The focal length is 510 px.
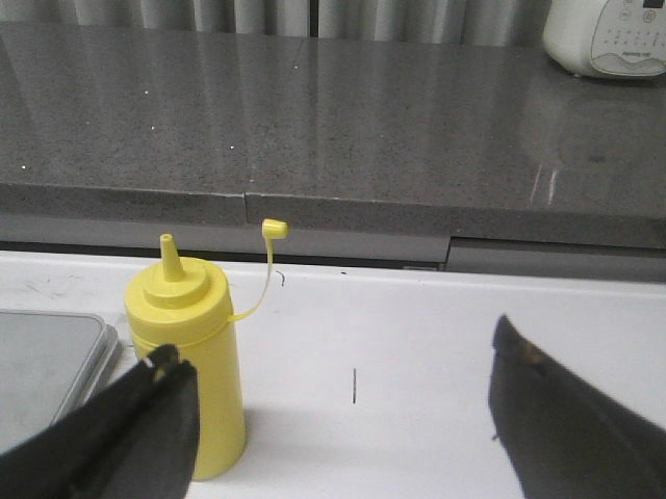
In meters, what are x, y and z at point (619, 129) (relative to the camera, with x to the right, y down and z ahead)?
(0.395, -0.148, 0.706)

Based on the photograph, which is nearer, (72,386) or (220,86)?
(72,386)

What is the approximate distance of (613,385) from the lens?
459mm

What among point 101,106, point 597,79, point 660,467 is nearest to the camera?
point 660,467

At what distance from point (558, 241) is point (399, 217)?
171 millimetres

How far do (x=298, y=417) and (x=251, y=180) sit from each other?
0.255 meters

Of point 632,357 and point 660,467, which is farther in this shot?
point 632,357

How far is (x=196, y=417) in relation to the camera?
116 mm

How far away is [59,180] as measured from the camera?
53.9cm

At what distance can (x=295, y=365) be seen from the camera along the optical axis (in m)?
0.466

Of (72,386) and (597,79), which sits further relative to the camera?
(597,79)

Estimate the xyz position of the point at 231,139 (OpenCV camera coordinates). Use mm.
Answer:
(-122, -121, 636)

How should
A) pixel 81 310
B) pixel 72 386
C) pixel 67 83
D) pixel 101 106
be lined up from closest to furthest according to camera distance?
pixel 72 386, pixel 81 310, pixel 101 106, pixel 67 83

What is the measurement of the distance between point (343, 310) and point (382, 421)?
0.435 ft

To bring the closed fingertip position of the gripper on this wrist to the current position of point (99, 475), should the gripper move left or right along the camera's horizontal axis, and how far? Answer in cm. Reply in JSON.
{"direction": "left", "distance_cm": 3.6}

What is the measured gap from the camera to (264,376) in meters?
0.455

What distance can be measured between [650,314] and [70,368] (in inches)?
21.80

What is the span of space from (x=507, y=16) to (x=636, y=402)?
2.635 ft

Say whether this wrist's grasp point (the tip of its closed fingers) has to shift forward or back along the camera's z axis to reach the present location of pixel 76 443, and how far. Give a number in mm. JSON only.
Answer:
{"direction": "back", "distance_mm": 42}

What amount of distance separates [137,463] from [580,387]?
0.076m

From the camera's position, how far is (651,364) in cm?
48.1

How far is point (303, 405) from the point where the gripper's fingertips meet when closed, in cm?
33.4

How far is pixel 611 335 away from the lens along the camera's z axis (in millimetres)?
509

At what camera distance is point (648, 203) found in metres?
0.543

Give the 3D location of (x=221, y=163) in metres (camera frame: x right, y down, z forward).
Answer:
(-0.124, -0.084, 0.584)

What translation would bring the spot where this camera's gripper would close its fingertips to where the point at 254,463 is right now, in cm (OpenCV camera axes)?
(-6.0, 13.8, 27.1)

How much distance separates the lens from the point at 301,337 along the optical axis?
49.5cm
